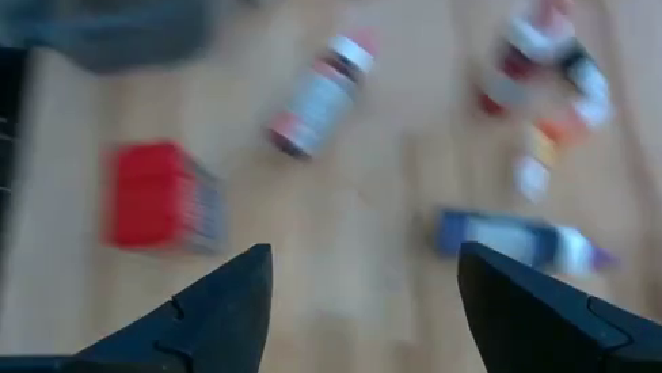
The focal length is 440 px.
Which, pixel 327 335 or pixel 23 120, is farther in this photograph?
pixel 23 120

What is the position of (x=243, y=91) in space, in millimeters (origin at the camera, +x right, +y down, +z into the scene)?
(-73, -79, 367)

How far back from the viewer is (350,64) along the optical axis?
33.1 cm

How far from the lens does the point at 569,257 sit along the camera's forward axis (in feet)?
0.912

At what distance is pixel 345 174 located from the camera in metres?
0.339

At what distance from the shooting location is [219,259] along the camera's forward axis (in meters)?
0.331

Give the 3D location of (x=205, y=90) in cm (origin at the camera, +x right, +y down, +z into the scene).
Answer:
(-10.5, -8.1, 37.1)

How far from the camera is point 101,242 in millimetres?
343

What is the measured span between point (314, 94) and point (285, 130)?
35 millimetres

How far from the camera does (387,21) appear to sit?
1.221ft

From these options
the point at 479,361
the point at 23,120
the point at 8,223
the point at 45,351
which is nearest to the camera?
the point at 479,361

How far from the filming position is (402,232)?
1.057 ft

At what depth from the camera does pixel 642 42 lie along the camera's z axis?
1.129ft

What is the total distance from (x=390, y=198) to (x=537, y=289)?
0.253 m

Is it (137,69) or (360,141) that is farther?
(137,69)

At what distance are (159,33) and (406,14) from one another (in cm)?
19.8

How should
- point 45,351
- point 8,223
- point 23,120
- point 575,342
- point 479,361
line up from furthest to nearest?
1. point 23,120
2. point 8,223
3. point 45,351
4. point 479,361
5. point 575,342

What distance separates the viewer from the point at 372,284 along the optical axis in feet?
1.031

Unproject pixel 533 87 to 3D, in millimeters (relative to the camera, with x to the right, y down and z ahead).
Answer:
(159, -78, 343)

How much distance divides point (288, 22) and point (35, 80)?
0.229 meters

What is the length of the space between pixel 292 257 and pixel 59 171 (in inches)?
8.21

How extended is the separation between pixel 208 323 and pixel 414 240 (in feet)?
0.873
